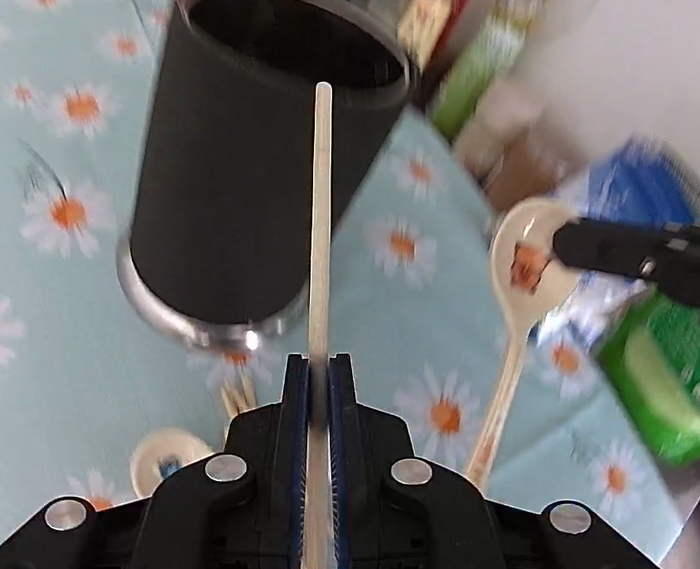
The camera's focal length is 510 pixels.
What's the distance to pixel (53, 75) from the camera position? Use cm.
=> around 34.1cm
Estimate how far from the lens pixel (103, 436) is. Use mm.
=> around 221mm
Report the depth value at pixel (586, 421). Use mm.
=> around 351mm
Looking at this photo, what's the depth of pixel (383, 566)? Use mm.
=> around 69mm
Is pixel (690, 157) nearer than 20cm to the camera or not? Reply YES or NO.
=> NO
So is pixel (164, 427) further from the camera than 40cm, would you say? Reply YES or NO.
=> NO
